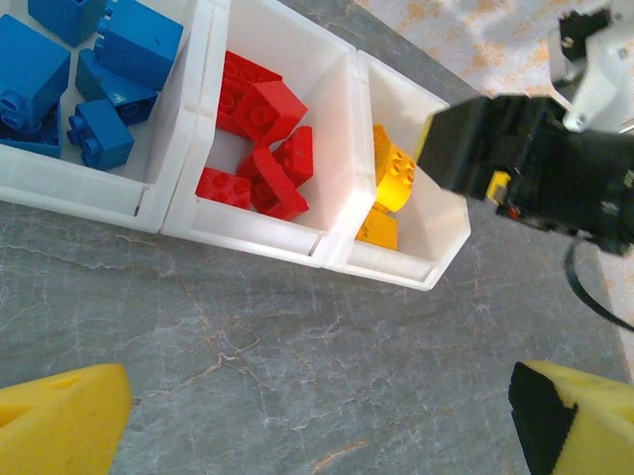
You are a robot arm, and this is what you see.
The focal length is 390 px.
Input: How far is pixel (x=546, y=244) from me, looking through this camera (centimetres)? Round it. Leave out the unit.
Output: 59
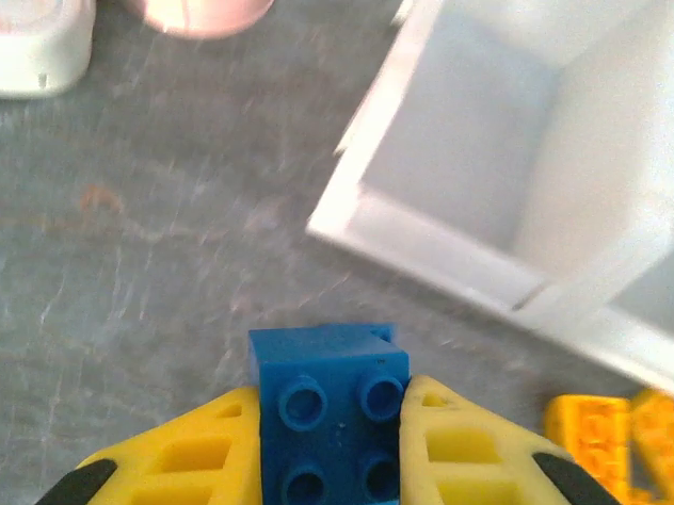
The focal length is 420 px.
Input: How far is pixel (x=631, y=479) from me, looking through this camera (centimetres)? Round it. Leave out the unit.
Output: 23
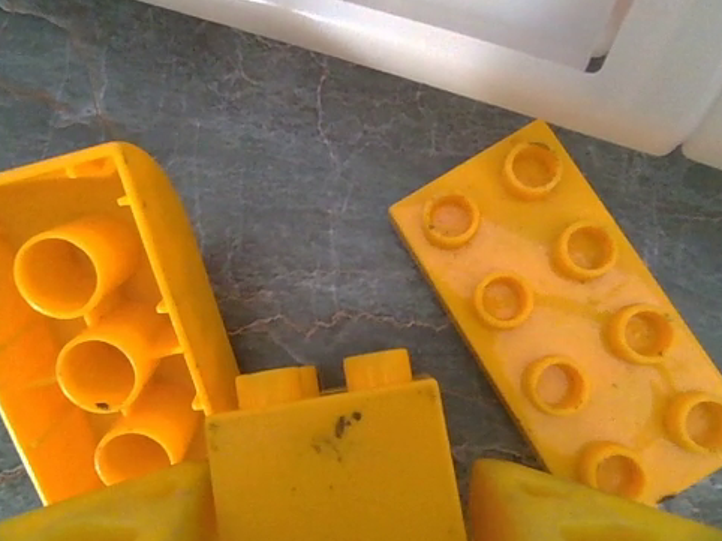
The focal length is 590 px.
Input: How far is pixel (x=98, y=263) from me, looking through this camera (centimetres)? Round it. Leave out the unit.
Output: 8
